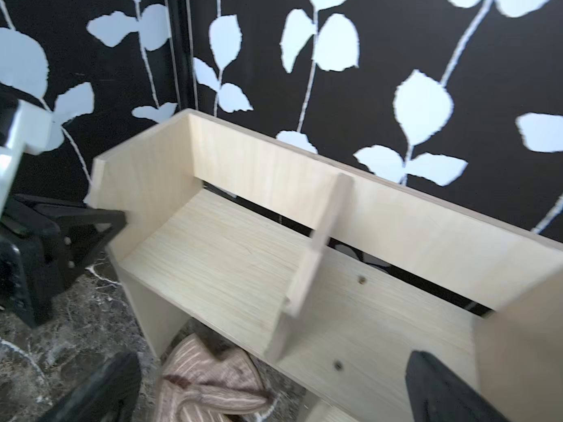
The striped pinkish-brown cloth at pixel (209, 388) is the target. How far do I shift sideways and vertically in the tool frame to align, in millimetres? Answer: You'd move 98 millimetres to the left and 352 millimetres down.
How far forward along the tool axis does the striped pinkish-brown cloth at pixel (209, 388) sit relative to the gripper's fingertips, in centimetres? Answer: 20.7 centimetres.
